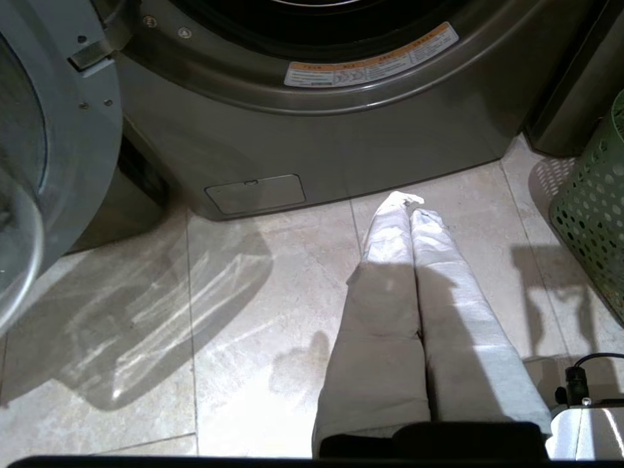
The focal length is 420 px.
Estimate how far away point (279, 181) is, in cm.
72.8
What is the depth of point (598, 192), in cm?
64.9
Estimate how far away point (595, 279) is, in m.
0.771
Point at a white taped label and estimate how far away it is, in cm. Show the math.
Pixel: (307, 75)
Endpoints: (285, 84), (458, 38)
Size in pixels = √((458 - 285)² + (84 - 38)²) = 179 px
Actual size ≈ 24.0 cm
Distance = focal length × actual size / size in pixels = 420 × 24.0 / 179 = 56.3 cm
